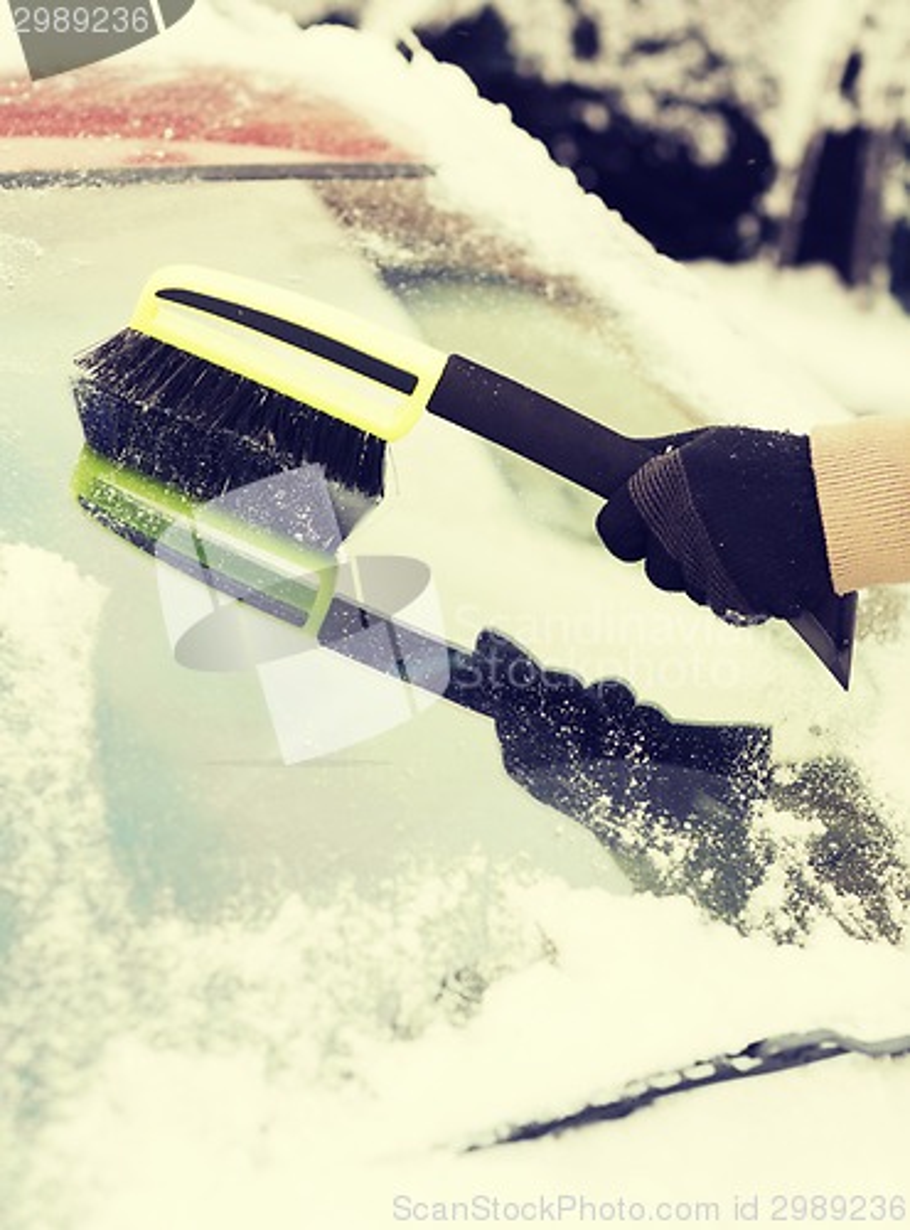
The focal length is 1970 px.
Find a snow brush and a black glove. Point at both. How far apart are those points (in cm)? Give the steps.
Snow brush: pixel (325, 407), depth ≈ 96.8 cm
Black glove: pixel (726, 522), depth ≈ 92.0 cm
Offset across the image ≈ 19.9 cm
Depth offset = 96.8 − 92.0 = 4.8 cm
Total distance = √(offset across the image² + depth offset²) = √(19.9² + 4.8²) = 20.5 cm
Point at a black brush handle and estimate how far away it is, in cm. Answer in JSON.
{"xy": [596, 468], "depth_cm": 93.9}
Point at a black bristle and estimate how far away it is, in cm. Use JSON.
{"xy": [210, 421], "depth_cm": 99.4}
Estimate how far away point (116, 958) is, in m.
0.82
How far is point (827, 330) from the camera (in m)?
1.22
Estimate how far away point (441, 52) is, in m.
1.23
